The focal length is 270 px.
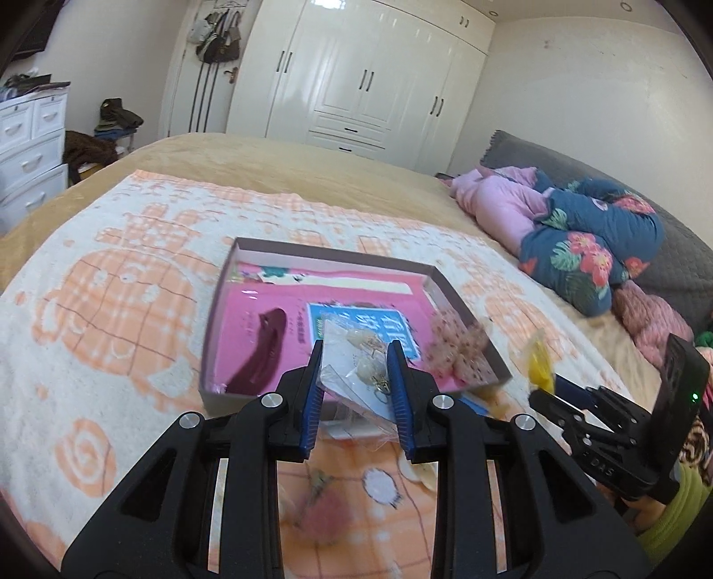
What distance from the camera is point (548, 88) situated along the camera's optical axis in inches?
55.49

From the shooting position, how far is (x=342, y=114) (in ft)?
7.419

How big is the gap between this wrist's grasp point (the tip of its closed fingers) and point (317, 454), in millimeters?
107

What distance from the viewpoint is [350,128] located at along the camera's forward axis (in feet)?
7.743

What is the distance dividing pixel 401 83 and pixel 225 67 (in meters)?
1.871

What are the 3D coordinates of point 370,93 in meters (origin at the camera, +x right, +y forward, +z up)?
(0.141, 2.177, 1.822)

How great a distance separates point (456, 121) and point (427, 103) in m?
0.402

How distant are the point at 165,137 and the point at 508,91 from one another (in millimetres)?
3691

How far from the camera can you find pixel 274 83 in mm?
1936

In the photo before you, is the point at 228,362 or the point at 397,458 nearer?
the point at 397,458

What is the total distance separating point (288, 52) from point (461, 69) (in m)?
1.774

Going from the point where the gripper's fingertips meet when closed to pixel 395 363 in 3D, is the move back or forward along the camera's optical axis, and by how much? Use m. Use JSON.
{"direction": "back", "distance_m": 0.030}

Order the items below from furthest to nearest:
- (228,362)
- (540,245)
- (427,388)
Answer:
(540,245) > (228,362) > (427,388)

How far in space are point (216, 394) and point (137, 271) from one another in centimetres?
22.1

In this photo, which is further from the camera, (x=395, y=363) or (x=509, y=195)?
(x=509, y=195)

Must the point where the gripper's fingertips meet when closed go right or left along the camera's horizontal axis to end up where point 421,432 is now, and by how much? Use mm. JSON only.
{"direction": "right", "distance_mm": 18}

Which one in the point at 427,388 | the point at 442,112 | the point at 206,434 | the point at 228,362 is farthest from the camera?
the point at 442,112

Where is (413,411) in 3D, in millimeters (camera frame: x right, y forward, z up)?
(17, 72, -37)

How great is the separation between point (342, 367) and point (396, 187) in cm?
108.9

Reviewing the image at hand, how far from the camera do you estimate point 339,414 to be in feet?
0.615

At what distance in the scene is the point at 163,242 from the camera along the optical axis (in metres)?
0.321

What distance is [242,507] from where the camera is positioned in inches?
1.47

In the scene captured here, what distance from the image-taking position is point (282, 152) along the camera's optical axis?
1.098m

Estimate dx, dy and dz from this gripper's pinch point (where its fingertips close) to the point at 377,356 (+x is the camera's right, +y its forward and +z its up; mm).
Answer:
(9, -16, 4)

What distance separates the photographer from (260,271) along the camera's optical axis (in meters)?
0.343

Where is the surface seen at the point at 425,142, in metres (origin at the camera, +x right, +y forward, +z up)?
(0.735, 2.569, 1.491)

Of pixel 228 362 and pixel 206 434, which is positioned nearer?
pixel 206 434
